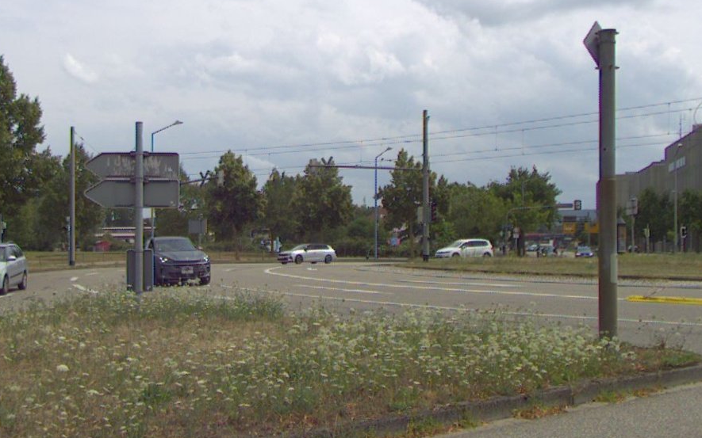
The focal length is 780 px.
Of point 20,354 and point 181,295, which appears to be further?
point 181,295

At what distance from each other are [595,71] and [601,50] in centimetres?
27

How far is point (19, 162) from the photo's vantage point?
134 ft

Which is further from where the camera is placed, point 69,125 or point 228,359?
point 69,125

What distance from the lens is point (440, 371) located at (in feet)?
23.8

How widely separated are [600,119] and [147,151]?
776 centimetres

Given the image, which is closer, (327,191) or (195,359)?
(195,359)

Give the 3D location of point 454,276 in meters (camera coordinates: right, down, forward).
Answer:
(3.02, 1.70, 24.87)

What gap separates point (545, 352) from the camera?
789 cm

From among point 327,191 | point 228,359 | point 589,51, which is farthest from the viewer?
point 327,191

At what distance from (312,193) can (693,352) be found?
6501 cm

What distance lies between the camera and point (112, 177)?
1384 cm

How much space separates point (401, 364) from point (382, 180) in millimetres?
70595

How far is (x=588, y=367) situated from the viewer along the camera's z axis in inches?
322

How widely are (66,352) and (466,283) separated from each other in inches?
588

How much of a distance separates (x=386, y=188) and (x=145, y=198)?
6437cm

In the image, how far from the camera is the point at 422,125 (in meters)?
48.0

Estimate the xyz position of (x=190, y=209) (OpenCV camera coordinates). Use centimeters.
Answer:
(-1497, -88, 7178)

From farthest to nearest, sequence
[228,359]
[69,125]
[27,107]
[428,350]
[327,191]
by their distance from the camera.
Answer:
1. [327,191]
2. [69,125]
3. [27,107]
4. [428,350]
5. [228,359]

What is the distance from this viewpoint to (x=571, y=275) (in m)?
25.0

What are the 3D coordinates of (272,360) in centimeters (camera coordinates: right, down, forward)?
(-74, 126, 720)

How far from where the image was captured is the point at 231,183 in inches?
2601

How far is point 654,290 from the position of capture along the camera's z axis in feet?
61.4
